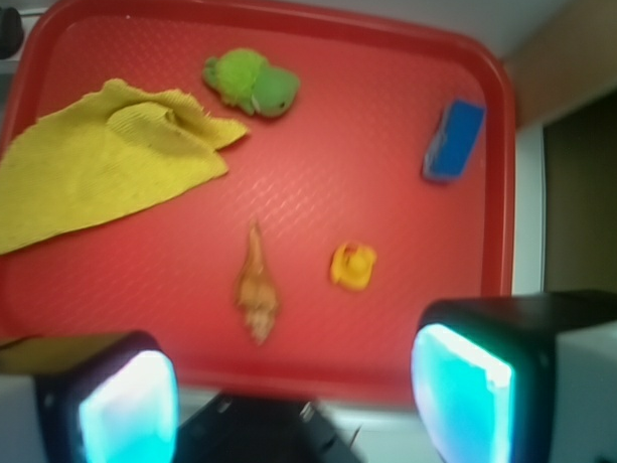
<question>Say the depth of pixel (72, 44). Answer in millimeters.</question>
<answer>252 mm</answer>
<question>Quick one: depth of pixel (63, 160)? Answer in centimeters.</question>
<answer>24 cm</answer>
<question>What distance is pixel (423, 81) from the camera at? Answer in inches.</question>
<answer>11 in</answer>
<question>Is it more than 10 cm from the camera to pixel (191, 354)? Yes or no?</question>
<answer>yes</answer>
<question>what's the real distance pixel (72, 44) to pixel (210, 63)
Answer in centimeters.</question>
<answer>12 cm</answer>
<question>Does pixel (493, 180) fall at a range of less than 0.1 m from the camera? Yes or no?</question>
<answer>no</answer>
